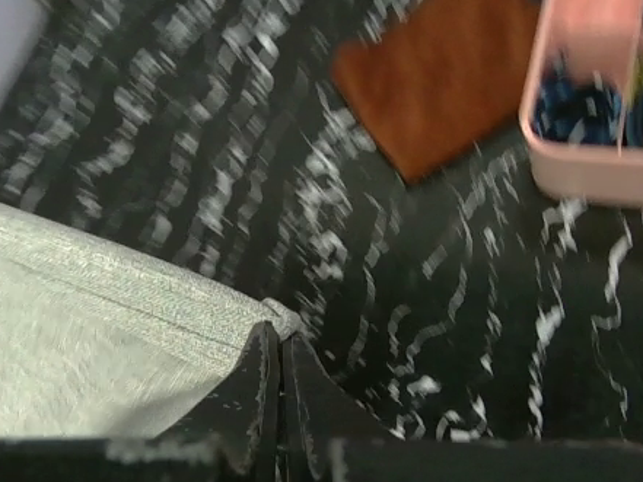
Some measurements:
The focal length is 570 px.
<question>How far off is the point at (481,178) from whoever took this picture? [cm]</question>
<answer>49.5 centimetres</answer>
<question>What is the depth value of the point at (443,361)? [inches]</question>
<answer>17.5 inches</answer>
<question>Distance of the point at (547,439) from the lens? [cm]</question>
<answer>40.2 centimetres</answer>
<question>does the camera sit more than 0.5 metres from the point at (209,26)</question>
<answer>yes</answer>
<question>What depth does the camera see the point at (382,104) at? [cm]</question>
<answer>53.0 centimetres</answer>
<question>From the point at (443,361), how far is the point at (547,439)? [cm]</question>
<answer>8.9 centimetres</answer>
